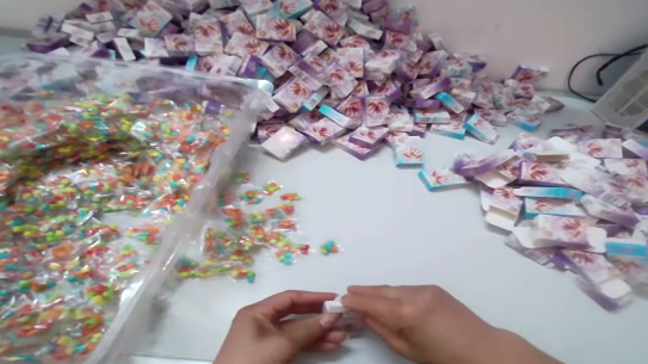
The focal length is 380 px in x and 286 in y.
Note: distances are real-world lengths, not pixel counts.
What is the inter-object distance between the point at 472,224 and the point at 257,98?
378mm

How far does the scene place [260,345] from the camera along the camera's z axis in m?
0.292

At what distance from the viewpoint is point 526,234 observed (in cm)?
46.0

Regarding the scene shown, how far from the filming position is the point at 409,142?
0.566m

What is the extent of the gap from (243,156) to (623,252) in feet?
1.649

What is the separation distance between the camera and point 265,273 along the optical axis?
1.418 ft

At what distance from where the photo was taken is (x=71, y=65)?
1.993 ft

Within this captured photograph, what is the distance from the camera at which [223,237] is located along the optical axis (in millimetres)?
451

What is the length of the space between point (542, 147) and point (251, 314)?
0.503m

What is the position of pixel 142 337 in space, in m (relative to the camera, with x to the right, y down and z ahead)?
(-0.171, 0.195, 0.371)

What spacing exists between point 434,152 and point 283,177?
24.1 cm

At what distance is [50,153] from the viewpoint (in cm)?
47.6

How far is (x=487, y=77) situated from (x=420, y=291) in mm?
671

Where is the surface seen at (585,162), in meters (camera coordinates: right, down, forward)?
(0.365, -0.036, 0.505)

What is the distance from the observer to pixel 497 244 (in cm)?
46.5

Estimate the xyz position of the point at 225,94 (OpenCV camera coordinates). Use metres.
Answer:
(-0.145, -0.173, 0.579)

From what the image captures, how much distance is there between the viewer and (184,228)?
45.1 cm
